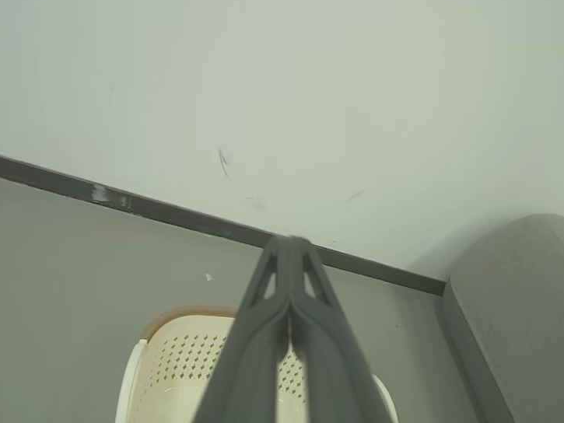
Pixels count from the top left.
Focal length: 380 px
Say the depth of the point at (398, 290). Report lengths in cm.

About 87.7 centimetres from the camera.

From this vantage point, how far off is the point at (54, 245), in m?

It's about 0.620 metres away.

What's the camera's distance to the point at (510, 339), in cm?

61.0 centimetres, roughly.

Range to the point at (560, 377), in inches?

I'd say 20.5 inches.

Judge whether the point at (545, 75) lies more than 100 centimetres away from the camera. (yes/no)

no

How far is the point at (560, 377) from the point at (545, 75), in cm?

It's about 44.5 centimetres.

